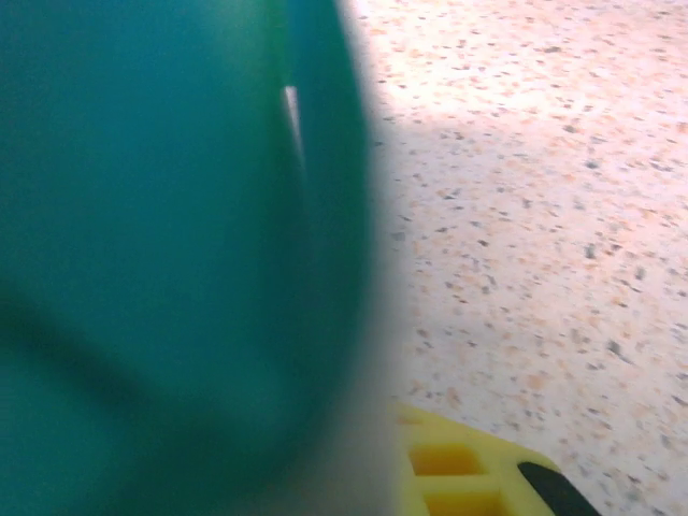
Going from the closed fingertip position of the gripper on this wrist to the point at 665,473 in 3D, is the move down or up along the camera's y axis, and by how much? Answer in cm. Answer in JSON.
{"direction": "down", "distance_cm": 2.0}

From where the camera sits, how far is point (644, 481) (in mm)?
108

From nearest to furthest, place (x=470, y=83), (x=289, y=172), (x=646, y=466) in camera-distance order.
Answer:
1. (x=646, y=466)
2. (x=289, y=172)
3. (x=470, y=83)

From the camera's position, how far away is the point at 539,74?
0.171 meters

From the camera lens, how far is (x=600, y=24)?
0.608ft

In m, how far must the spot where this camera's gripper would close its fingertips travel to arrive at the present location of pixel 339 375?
0.022

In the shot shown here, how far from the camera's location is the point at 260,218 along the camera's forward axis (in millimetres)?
133

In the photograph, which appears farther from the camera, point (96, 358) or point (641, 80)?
point (641, 80)

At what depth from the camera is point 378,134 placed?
15.6 cm

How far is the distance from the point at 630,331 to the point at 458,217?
62 millimetres

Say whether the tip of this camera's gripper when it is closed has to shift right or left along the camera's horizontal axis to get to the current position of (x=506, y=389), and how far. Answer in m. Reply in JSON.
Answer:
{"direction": "right", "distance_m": 0.044}

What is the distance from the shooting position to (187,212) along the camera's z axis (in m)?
0.132

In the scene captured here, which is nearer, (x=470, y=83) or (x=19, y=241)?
(x=19, y=241)

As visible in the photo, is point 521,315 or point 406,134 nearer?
point 521,315

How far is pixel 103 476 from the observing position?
0.326ft

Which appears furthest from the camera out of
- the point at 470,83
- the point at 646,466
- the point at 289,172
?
the point at 470,83

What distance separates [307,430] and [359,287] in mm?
59

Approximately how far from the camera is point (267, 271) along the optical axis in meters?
0.126

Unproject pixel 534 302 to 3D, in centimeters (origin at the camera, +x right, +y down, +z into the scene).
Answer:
(5.8, 1.2, 12.9)

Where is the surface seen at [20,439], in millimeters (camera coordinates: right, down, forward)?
(-78, 43, 101)

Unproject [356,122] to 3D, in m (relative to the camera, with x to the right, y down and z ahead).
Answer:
(0.004, -0.053, 0.158)

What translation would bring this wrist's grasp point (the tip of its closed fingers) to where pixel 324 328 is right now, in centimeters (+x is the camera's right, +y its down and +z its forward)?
(-0.7, -1.6, 2.7)

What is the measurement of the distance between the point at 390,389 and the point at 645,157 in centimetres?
12.8

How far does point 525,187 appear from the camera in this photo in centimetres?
14.7

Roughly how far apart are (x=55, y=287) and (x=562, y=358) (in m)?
0.147

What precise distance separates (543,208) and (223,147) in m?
0.111

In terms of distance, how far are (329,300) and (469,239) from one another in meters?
0.051
